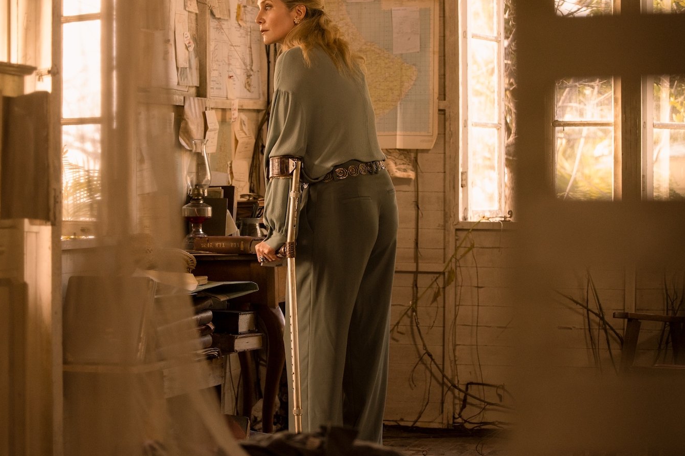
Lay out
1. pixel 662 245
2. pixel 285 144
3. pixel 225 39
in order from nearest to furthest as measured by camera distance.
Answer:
pixel 662 245, pixel 285 144, pixel 225 39

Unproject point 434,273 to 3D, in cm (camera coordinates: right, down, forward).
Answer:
(46, 23, 533)

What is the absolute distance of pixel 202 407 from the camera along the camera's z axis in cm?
200

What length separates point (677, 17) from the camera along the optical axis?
143cm

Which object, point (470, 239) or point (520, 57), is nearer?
point (520, 57)

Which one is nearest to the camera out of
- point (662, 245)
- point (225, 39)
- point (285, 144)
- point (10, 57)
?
point (662, 245)

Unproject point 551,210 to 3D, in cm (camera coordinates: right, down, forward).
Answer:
(29, -2, 149)

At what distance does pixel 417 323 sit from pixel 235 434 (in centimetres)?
201

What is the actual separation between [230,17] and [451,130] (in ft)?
3.98

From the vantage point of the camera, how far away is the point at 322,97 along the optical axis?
367 centimetres

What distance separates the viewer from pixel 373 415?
379 cm

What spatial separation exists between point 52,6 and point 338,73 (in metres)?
1.87

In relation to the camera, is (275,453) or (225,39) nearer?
(275,453)

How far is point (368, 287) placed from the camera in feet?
12.4

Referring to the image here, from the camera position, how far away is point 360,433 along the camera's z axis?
378 cm

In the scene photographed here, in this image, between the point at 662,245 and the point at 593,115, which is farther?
the point at 593,115

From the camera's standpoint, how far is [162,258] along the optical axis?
1.90 meters

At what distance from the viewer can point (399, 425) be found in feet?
17.8

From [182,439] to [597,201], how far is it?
2.97 feet

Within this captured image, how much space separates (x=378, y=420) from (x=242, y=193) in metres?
1.71

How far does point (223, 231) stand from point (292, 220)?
1.04 metres

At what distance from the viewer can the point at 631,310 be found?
5.12 meters

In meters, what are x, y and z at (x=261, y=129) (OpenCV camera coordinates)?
(-0.41, -0.50, 5.40)
